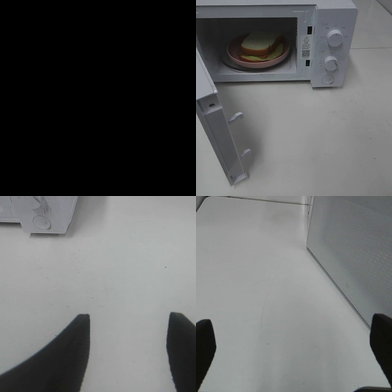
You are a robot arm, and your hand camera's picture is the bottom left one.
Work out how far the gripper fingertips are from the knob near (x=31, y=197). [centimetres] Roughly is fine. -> about 40 cm
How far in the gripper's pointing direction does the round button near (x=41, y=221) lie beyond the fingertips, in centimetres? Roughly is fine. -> about 41 cm
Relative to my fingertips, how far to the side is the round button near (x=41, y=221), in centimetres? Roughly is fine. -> 18 cm to the left
